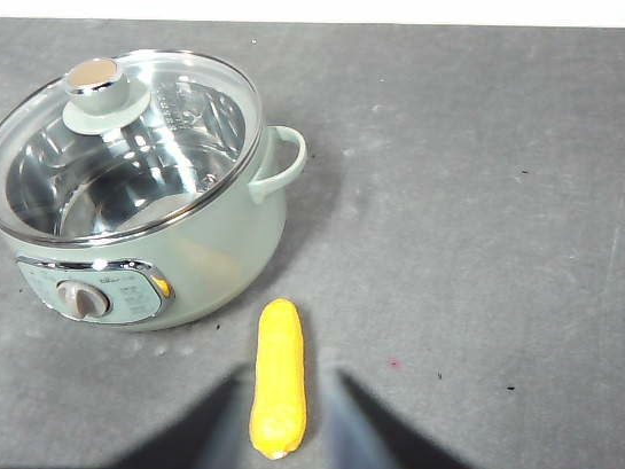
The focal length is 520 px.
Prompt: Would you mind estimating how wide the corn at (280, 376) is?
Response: That'd be about 3.8 cm.

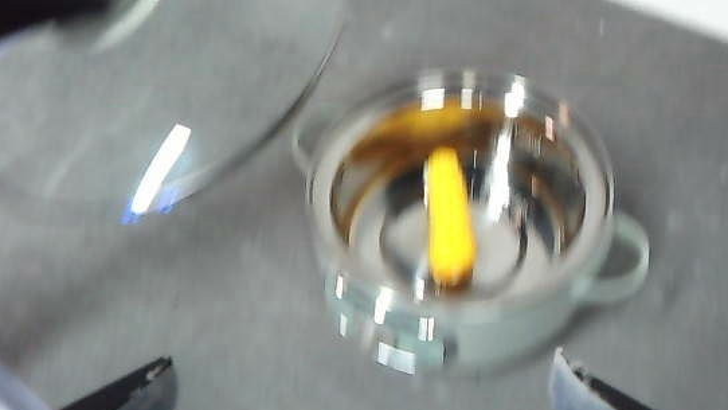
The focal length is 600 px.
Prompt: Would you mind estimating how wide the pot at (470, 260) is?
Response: That'd be about 23.7 cm.

